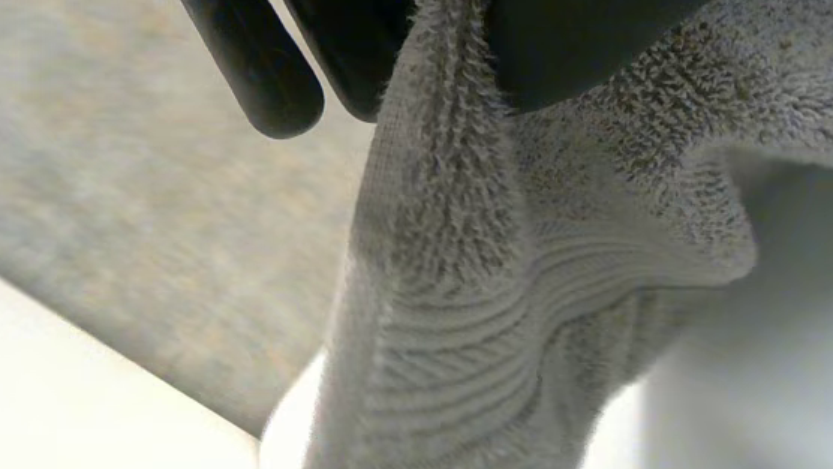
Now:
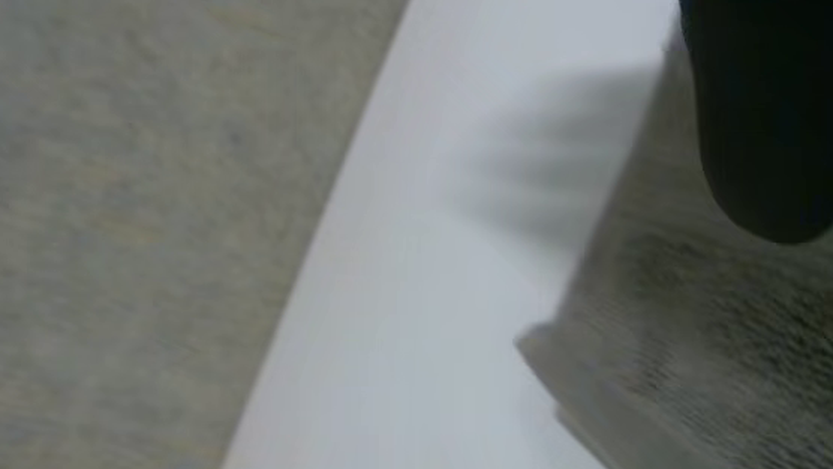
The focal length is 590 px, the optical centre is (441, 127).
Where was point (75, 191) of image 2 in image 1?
[271, 165]
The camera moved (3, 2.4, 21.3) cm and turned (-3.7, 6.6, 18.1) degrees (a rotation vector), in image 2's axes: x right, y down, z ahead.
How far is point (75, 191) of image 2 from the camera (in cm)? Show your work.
Same point in image 1: (271, 165)
Lens distortion: small
Without the rotation = (271, 165) rotated by (3.7, -6.6, -18.1) degrees = (212, 192)
Shift in x = 212 − 75 = 137 px
Pixels from centre = 212 − 441 = -229 px
Depth = (focal length × move right − pixels from centre × move ahead) / shift = (590 × 3 − (-229) × 21.3) / 137 = (1770 − (-4877.7)) / 137 = 6647.7 / 137 = 48.5 cm
